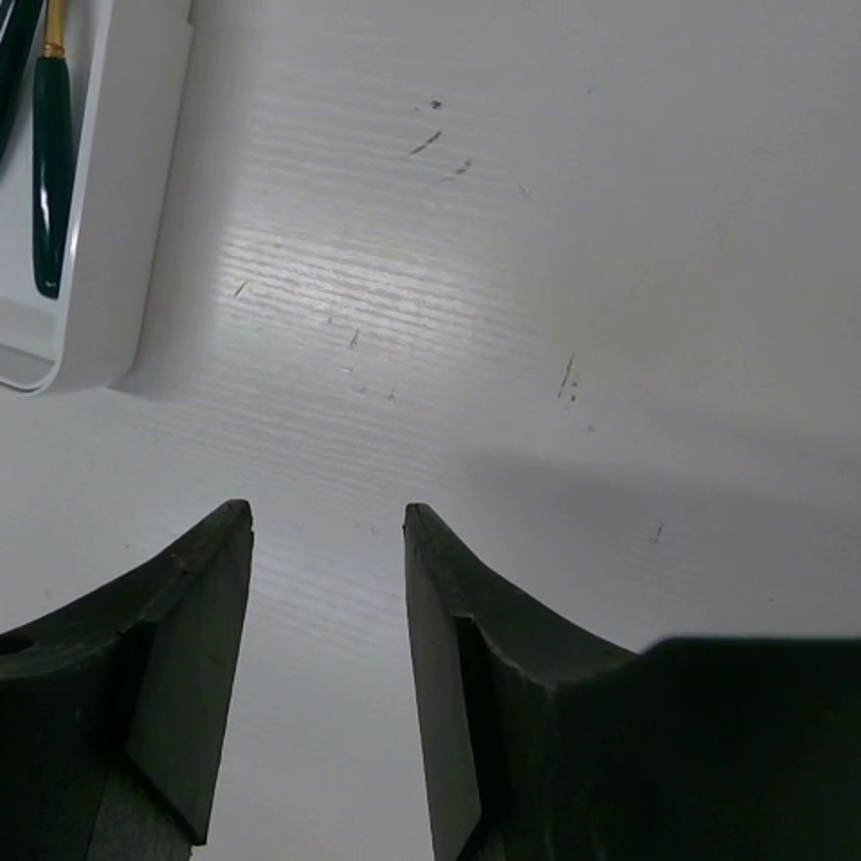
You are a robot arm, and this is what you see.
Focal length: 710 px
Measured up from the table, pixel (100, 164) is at 34 mm.
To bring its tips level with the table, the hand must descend 94 mm.
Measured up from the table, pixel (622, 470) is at 0 mm.
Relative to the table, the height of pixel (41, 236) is 16 mm.
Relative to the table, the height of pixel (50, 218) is 15 mm.
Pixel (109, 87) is 35 mm above the table.
